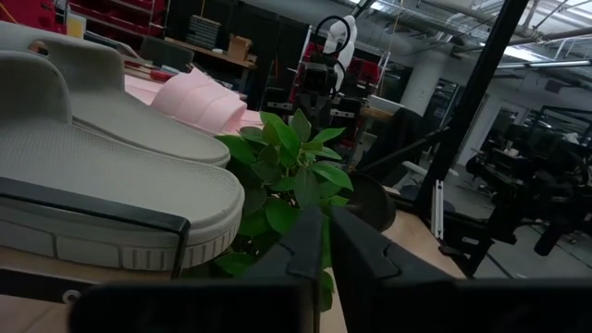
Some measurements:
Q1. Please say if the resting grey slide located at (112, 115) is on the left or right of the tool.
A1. left

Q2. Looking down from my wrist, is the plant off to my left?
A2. yes

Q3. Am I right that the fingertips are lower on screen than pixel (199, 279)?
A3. no

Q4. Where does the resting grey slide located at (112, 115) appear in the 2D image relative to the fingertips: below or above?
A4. above

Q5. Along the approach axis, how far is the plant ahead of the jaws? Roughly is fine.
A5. around 15 cm

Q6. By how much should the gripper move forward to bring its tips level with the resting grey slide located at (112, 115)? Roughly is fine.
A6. around 15 cm

